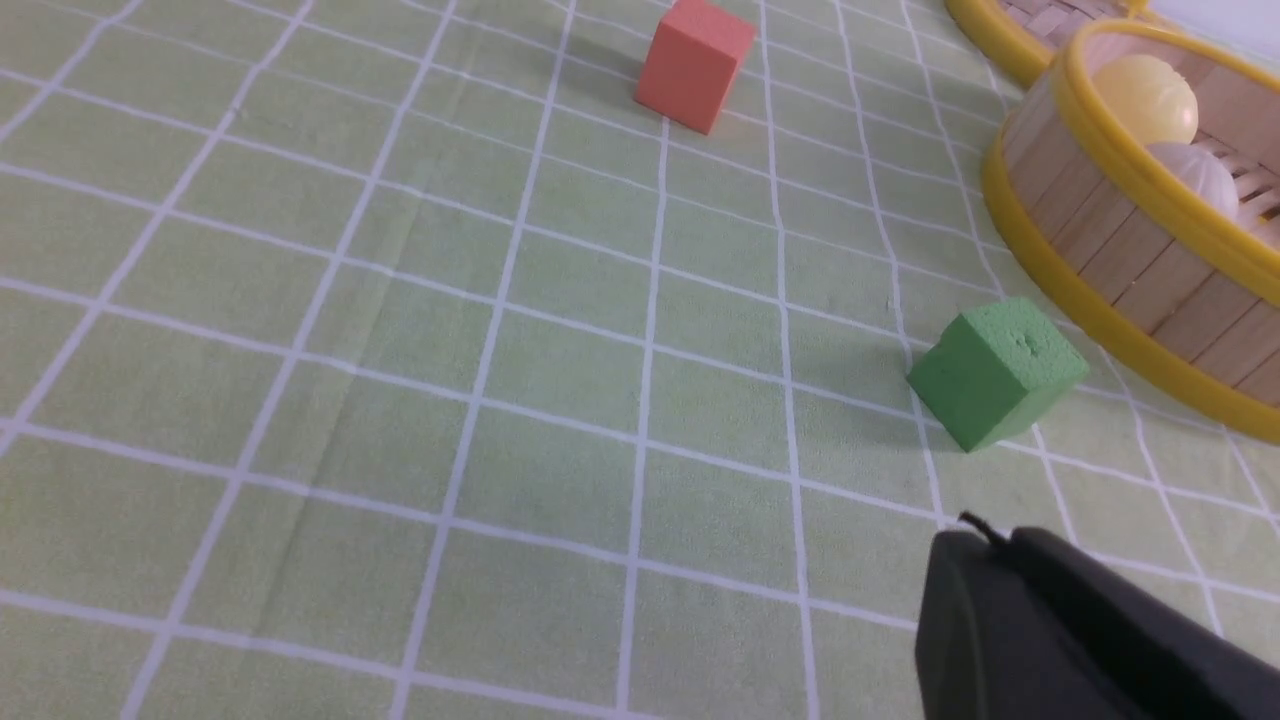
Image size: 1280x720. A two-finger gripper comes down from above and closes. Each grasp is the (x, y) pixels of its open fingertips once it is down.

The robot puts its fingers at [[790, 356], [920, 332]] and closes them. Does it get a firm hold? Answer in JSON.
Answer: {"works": false, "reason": "slips"}

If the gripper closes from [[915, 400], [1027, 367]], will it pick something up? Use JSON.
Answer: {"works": true}

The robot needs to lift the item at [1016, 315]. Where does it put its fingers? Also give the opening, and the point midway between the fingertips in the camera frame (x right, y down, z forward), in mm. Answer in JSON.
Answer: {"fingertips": [[924, 340], [1042, 447]], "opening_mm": 52, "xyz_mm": [114, 7, 306]}

